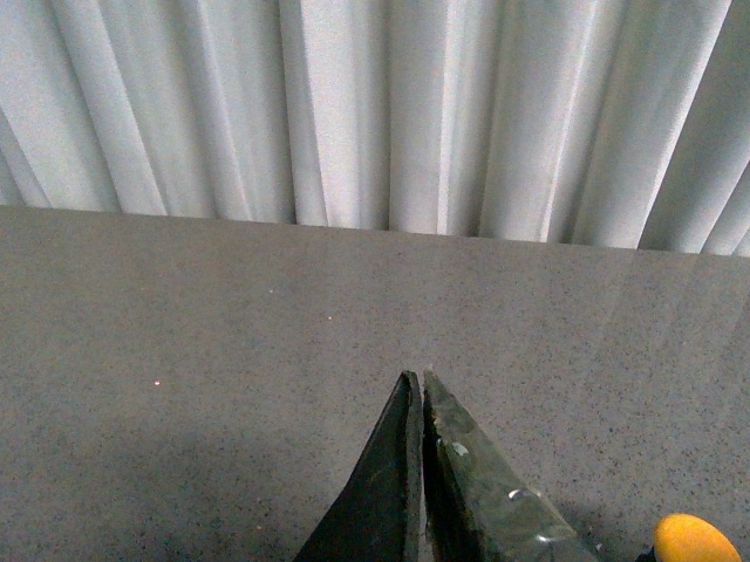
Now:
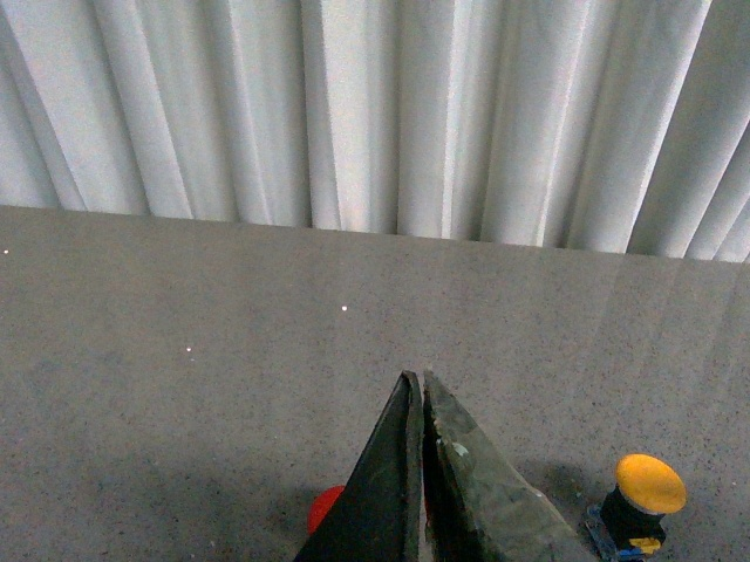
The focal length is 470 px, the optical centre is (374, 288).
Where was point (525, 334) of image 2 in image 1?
[531, 346]
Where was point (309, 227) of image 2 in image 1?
[294, 224]
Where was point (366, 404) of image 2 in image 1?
[353, 435]
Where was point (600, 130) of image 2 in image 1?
[611, 116]
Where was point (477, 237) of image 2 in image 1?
[476, 232]
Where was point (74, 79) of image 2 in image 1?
[27, 64]
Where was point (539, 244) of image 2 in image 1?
[543, 239]
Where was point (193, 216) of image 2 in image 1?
[167, 212]
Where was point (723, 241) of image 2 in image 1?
[744, 235]
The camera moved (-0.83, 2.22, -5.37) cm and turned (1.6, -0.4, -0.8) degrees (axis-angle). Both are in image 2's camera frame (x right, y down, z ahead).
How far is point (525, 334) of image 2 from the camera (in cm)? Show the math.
Match in image 1: (531, 346)
Lens distortion: small
With the camera's turn undone = (531, 346) rotated by (-1.6, 0.4, 0.8) degrees = (534, 362)
Parallax in y = 362 − 334 = 28 px
Pixels from centre = 362 − 288 = 74 px
Depth = (focal length × move down − pixels from centre × move ahead) / parallax = (470 × 2.22 − 74 × (-5.37)) / 28 = (1043.4 − (-397.38)) / 28 = 1440.78 / 28 = 51.5 cm
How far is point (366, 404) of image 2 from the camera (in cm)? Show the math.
Match in image 1: (353, 435)
Lens distortion: small
With the camera's turn undone = (353, 435) rotated by (-1.6, 0.4, 0.8) degrees = (354, 449)
Parallax in y = 449 − 404 = 45 px
Pixels from centre = 449 − 288 = 161 px
Depth = (focal length × move down − pixels from centre × move ahead) / parallax = (470 × 2.22 − 161 × (-5.37)) / 45 = (1043.4 − (-864.57)) / 45 = 1907.97 / 45 = 42.4 cm
